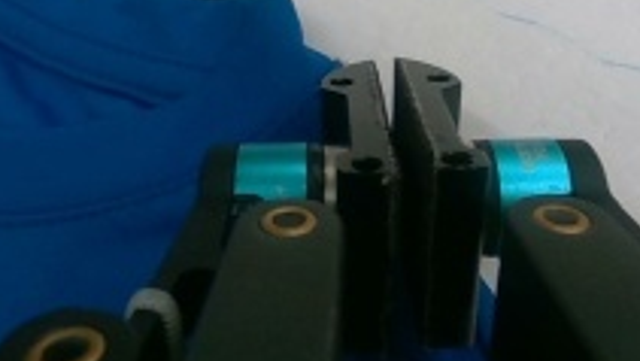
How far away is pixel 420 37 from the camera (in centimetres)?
12.2

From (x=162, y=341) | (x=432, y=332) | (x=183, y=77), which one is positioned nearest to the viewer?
(x=162, y=341)

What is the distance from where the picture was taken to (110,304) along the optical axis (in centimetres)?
9.5

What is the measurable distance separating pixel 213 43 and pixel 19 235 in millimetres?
44

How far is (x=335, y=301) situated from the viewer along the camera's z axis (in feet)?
0.200

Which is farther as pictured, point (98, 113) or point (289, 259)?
point (98, 113)

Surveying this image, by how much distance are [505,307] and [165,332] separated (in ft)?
0.123

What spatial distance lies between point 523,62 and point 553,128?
0.046 ft

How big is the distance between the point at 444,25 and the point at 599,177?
51mm

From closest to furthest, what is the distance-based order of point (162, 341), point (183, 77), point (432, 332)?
point (162, 341) < point (432, 332) < point (183, 77)

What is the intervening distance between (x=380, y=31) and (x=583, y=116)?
39 mm

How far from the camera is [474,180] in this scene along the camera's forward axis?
0.079 metres

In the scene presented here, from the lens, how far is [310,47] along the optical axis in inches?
4.69

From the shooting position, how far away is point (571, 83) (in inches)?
4.59

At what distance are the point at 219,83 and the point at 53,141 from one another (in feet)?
0.106

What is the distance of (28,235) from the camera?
101mm

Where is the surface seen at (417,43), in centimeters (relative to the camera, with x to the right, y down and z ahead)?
(1.8, -2.6, 12.2)

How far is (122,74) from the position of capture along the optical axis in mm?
122

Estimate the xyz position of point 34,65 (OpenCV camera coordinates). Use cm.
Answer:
(-5.5, -2.2, 12.4)

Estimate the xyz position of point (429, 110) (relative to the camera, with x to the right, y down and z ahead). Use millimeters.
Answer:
(15, -10, 89)

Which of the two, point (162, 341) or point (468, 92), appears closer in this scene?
point (162, 341)

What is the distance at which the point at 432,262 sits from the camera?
8.4cm

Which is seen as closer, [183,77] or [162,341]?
[162,341]
